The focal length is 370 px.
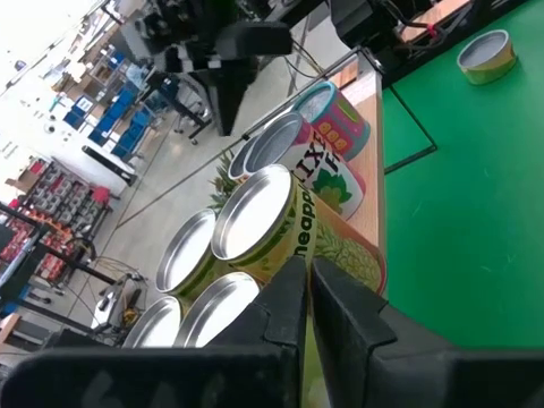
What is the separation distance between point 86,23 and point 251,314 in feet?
17.65

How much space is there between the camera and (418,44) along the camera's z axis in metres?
0.62

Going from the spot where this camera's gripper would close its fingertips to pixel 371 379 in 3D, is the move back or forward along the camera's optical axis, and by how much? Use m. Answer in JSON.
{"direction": "back", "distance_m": 0.053}

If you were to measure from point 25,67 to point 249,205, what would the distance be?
5227 mm

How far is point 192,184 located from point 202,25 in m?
3.51

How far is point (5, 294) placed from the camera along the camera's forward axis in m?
2.73

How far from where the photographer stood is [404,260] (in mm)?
425

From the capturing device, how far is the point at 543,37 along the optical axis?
463mm

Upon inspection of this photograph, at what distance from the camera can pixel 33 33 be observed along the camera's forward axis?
429.0cm

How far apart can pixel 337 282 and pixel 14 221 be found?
12.051 ft

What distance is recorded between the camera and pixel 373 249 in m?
0.26

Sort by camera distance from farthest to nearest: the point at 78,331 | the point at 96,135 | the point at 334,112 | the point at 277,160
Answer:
1. the point at 96,135
2. the point at 78,331
3. the point at 334,112
4. the point at 277,160

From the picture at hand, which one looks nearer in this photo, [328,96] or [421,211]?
[328,96]

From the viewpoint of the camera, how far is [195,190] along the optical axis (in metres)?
3.58

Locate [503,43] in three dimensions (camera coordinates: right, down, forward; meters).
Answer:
(0.291, -0.201, 0.457)

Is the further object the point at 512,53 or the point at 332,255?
the point at 512,53

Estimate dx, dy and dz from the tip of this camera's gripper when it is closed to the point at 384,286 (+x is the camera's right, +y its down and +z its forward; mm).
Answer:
(67, 36, 142)

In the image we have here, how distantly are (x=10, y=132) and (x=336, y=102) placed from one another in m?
5.17

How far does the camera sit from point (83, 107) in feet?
15.14

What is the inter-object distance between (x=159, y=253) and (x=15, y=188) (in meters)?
2.40

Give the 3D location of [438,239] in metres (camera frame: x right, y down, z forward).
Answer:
(0.185, 0.040, 0.407)

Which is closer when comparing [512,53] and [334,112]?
[334,112]

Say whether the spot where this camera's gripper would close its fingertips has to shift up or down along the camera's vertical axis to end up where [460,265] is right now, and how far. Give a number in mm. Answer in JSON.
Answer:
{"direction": "down", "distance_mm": 43}

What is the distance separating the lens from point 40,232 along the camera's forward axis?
114.57 inches

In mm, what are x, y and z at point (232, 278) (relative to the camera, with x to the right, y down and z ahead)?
(-20, 38, 190)

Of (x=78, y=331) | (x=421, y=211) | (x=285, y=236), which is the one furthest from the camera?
(x=78, y=331)

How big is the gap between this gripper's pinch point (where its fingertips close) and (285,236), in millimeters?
89
